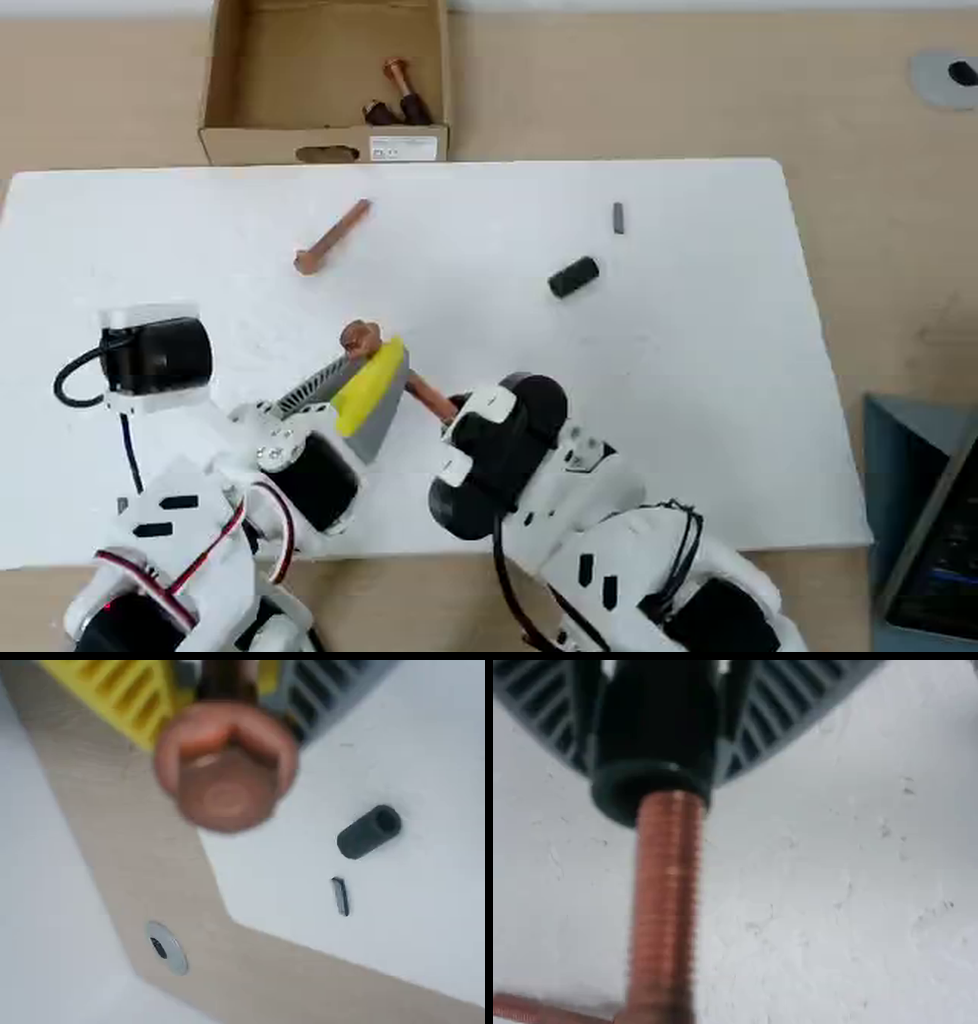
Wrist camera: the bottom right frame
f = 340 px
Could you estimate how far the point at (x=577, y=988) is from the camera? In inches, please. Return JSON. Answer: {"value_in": 8.3}
